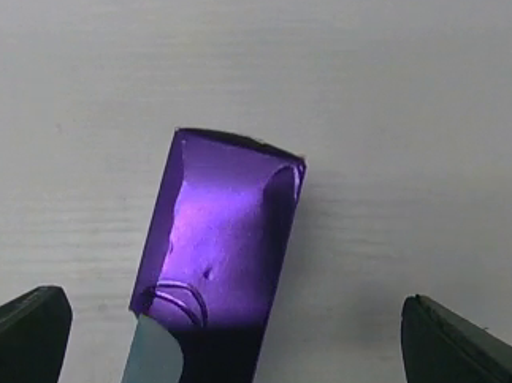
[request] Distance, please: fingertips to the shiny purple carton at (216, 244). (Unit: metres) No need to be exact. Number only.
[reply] 0.03
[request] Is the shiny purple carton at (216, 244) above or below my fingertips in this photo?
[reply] above
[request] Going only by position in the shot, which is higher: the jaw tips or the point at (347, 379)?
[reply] the jaw tips
